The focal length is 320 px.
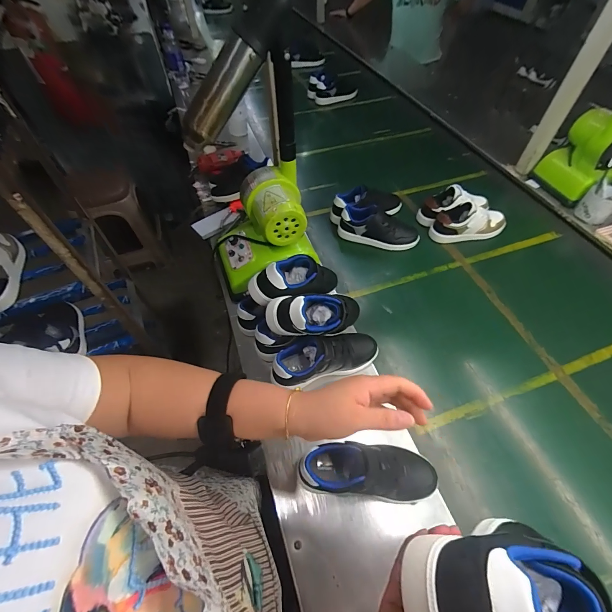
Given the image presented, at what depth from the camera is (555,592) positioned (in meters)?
0.238

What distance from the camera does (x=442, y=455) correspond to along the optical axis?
0.590 meters

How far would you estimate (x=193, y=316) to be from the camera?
5.404 feet

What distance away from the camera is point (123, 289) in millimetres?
1020

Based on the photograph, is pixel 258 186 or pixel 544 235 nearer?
pixel 258 186

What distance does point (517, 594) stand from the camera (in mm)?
191

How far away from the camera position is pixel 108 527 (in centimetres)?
17.7

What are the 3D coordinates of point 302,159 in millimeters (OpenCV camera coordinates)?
(-12, -571, 1230)

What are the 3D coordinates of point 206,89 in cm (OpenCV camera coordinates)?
(-15.8, -34.4, 50.4)

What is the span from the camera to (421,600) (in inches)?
9.06

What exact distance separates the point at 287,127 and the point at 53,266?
60.0 centimetres

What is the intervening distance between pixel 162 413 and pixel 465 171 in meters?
1.230

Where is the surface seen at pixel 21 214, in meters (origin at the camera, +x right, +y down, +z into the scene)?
(-0.477, -0.153, 0.531)

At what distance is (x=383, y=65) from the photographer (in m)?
1.897

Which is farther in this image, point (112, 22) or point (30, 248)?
point (112, 22)

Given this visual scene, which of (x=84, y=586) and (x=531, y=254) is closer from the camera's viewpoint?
(x=84, y=586)

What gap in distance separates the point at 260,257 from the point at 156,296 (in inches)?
45.65

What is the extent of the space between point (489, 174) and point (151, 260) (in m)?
1.597

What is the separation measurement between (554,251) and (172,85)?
1761 millimetres

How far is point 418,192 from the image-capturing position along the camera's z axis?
1077 mm

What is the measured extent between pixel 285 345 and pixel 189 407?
1.039 ft

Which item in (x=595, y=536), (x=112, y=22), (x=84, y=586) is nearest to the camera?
(x=84, y=586)

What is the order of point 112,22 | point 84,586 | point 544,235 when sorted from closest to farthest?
point 84,586, point 544,235, point 112,22
